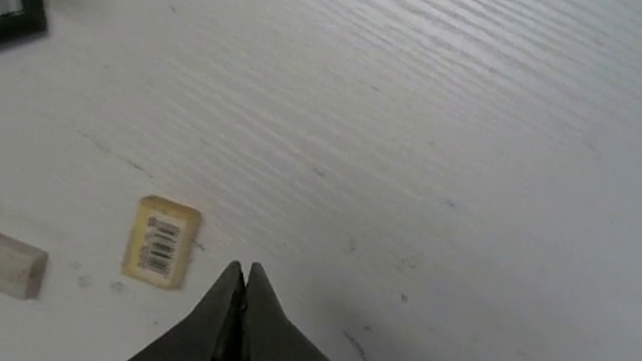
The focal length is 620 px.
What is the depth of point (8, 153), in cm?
26.1
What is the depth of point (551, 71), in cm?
21.2
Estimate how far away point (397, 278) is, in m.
0.235
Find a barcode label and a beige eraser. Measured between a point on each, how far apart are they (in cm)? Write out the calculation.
Barcode label: at (7, 3), depth ≈ 23.9 cm
Beige eraser: at (164, 231), depth ≈ 23.8 cm
Offset in the image plane ≈ 10.8 cm
Depth offset = 23.9 − 23.8 = 0.1 cm
Total distance = √(offset in the image plane² + depth offset²) = √(10.8² + 0.1²) = 10.8 cm
